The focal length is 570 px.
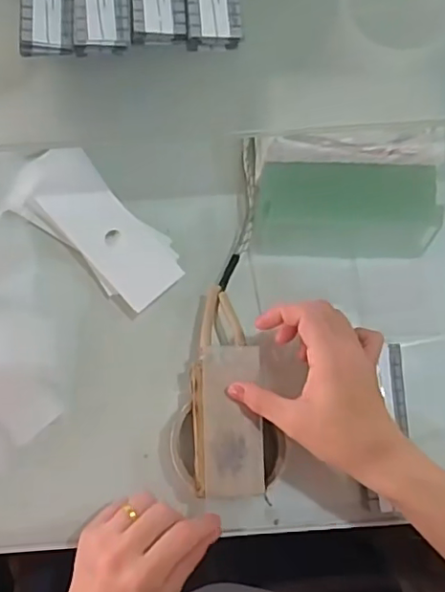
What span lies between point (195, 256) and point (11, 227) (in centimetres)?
16.0

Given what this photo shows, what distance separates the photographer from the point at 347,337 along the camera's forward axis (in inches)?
17.08

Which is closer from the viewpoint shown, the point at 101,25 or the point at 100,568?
the point at 100,568

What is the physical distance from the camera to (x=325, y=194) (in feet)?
1.656

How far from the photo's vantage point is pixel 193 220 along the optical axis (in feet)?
1.709

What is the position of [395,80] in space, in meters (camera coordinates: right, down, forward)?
(0.136, -0.170, 0.493)

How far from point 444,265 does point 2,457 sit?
1.334 feet

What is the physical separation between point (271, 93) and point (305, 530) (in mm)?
357

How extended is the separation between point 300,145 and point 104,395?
0.256 m

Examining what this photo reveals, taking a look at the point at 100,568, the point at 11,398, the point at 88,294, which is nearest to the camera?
the point at 100,568

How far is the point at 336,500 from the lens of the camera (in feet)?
1.512

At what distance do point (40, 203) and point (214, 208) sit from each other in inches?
6.04

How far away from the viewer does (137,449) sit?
46.1 cm

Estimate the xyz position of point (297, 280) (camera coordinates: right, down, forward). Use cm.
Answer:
(6.3, -1.2, 51.3)

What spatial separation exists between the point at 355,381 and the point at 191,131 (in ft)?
0.855

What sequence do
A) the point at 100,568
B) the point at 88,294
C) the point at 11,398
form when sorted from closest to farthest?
1. the point at 100,568
2. the point at 11,398
3. the point at 88,294

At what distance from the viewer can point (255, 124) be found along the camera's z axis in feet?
1.651

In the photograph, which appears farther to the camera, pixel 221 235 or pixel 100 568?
pixel 221 235

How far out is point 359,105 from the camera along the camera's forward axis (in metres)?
0.493

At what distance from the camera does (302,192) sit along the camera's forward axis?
0.503 meters

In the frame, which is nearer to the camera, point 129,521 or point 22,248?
point 129,521

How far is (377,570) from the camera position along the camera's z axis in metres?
0.574

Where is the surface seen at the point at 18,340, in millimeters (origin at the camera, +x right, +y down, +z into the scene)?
(-167, 37, 454)
